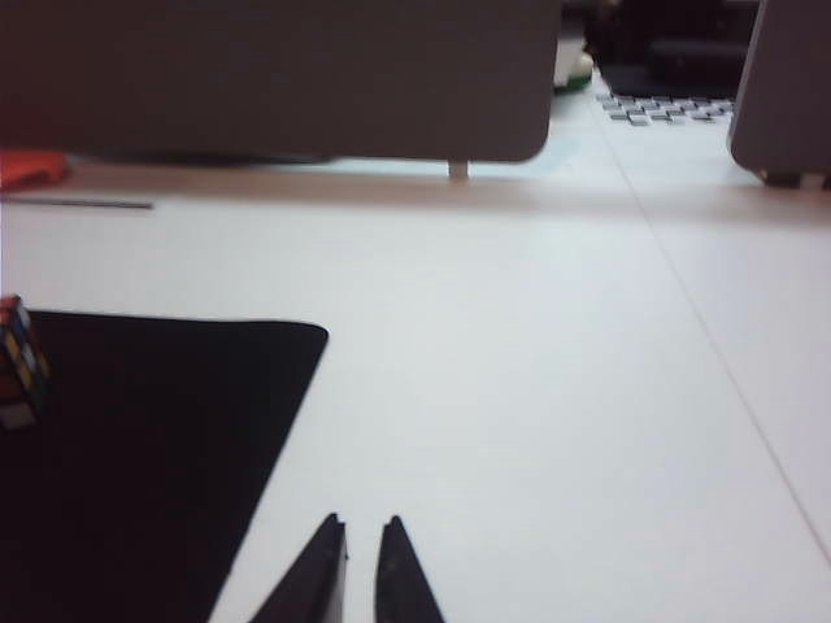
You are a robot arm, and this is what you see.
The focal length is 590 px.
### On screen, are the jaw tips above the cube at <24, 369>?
No

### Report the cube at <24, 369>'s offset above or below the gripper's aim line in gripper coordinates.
Down 122 mm

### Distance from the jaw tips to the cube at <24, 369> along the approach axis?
~201 mm

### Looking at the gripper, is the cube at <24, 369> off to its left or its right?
Left

